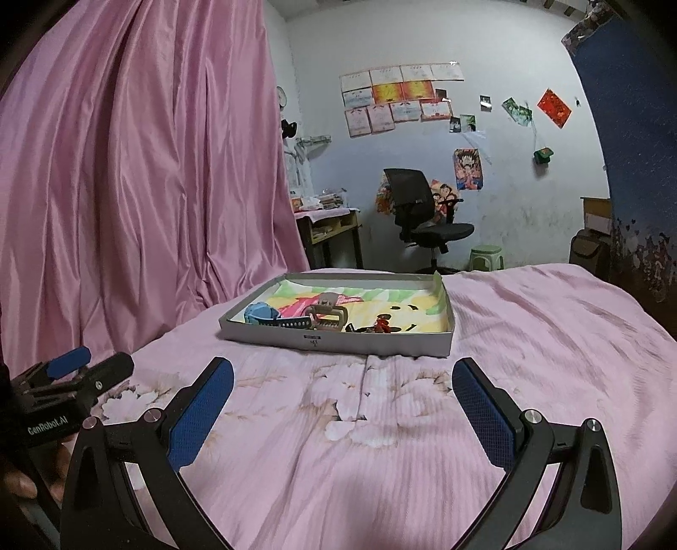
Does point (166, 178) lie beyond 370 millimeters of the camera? Yes.
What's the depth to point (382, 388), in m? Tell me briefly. In this image, the depth of point (382, 388) is roughly 0.248 meters.
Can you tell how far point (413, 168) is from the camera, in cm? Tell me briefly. The depth of point (413, 168) is 199.1 centimeters.
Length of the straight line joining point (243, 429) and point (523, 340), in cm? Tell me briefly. The direct distance between point (243, 429) and point (523, 340) works out to 34.5 centimeters.
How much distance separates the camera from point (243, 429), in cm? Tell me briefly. From where the picture was taken, point (243, 429) is about 19.3 centimeters away.
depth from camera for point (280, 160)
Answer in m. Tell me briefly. The distance from the camera to point (280, 160) is 1.199 meters.
